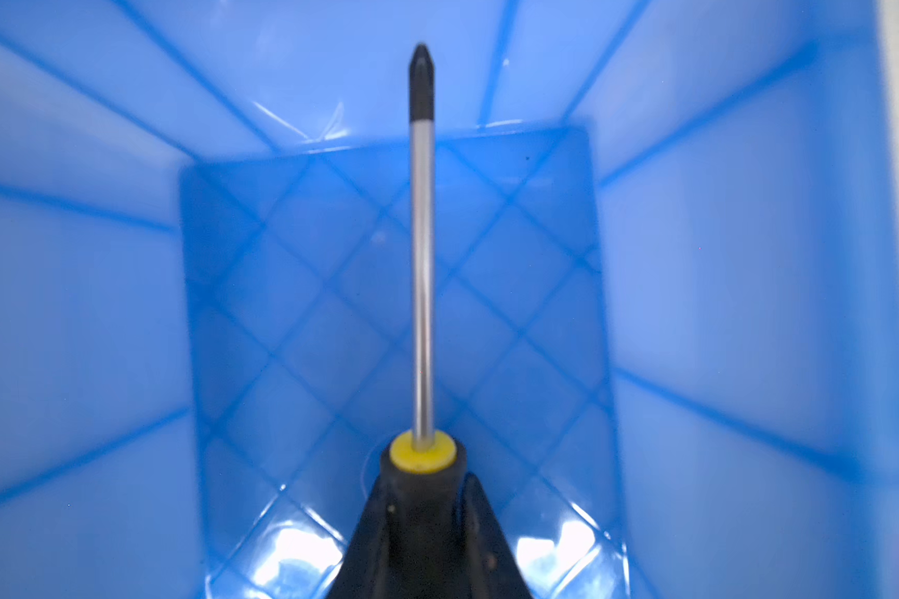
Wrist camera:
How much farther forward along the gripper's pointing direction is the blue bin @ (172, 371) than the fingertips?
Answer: For the fingertips to be even with the blue bin @ (172, 371), the arm must advance 0.012 m.
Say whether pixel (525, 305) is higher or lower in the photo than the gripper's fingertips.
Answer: In the photo, pixel (525, 305) appears higher than the gripper's fingertips.
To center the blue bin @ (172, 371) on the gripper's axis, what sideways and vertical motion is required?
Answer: The sideways and vertical offset from the gripper's axis to the blue bin @ (172, 371) is 0.065 m to the left and 0.029 m up.
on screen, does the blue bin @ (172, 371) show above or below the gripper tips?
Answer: In the photo, the blue bin @ (172, 371) is above the gripper tips.
